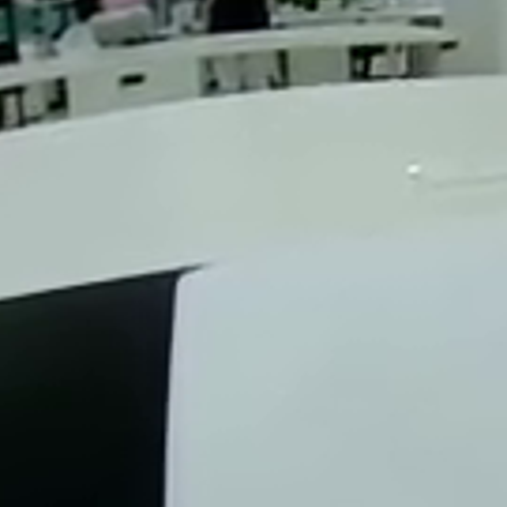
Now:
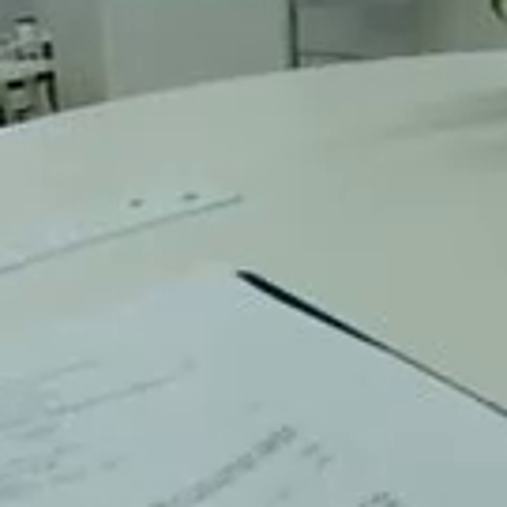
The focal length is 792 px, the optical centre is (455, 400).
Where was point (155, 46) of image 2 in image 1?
out of view
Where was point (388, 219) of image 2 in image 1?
out of view
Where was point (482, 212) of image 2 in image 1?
out of view
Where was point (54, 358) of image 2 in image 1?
out of view
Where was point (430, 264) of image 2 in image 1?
out of view
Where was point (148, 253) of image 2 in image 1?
out of view
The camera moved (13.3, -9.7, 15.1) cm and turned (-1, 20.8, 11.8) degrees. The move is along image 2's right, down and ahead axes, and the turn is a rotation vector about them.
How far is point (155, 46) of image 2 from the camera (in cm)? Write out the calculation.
In image 1: out of view, so can't triangulate
Depth ≈ 238.4 cm
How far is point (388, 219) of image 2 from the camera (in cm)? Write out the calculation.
In image 1: out of view, so can't triangulate
Depth ≈ 40.1 cm
